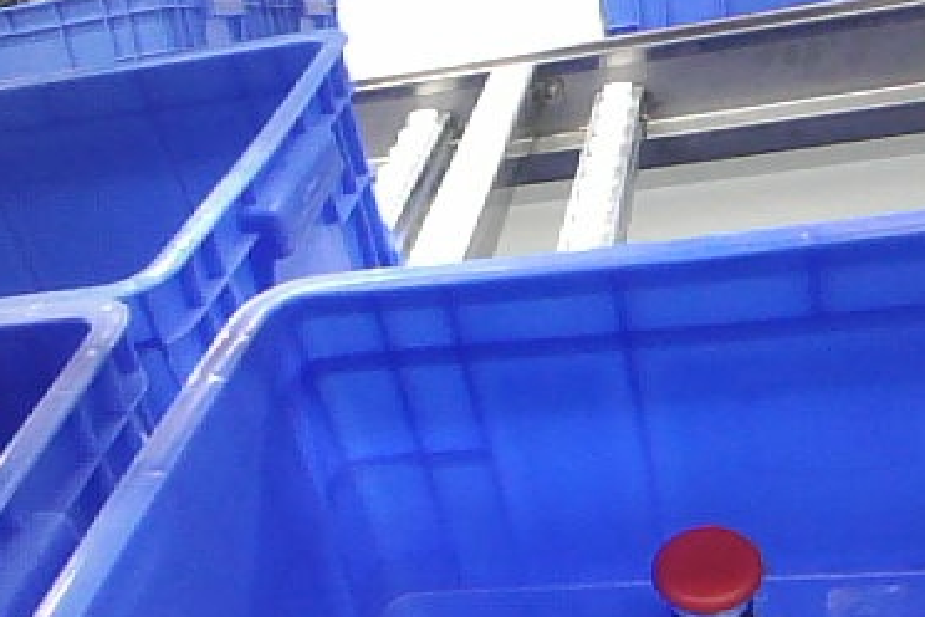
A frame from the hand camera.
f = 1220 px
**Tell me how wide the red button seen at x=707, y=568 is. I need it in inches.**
1.5 inches

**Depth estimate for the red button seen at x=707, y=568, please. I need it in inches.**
16.9 inches

